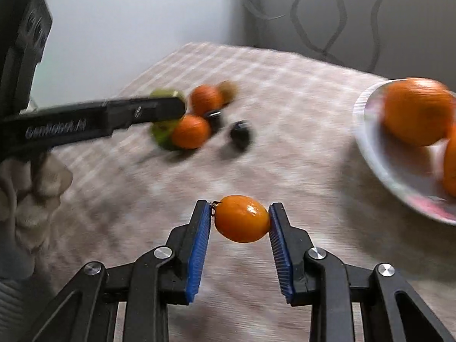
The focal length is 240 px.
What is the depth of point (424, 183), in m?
0.153
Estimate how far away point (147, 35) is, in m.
0.416
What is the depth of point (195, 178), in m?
0.213
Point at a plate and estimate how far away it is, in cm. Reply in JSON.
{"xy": [411, 172], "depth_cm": 16.4}
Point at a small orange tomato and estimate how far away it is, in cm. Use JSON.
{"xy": [240, 217], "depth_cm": 10.8}
